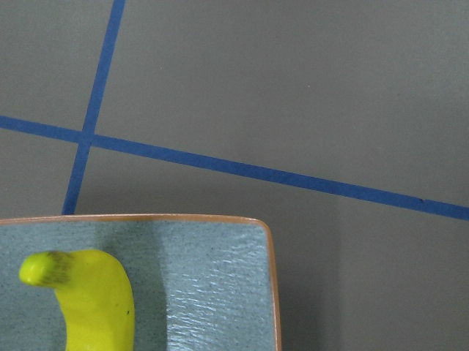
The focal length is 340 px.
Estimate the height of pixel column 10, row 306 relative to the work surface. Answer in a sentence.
Its height is 4.6 centimetres.
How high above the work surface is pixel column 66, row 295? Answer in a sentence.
Its height is 9.0 centimetres.
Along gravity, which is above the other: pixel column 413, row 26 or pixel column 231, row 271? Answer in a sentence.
It's pixel column 231, row 271.
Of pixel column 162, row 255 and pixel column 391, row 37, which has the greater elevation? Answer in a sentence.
It's pixel column 162, row 255.
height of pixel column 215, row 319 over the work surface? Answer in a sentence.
It's 4.9 centimetres up.
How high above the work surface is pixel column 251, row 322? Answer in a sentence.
It's 5.7 centimetres up.
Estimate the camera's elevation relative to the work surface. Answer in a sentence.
It's 27.2 centimetres up.
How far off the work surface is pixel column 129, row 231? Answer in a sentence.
It's 5.7 centimetres up.
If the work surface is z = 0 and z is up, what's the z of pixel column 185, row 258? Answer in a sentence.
Its height is 5.1 centimetres.
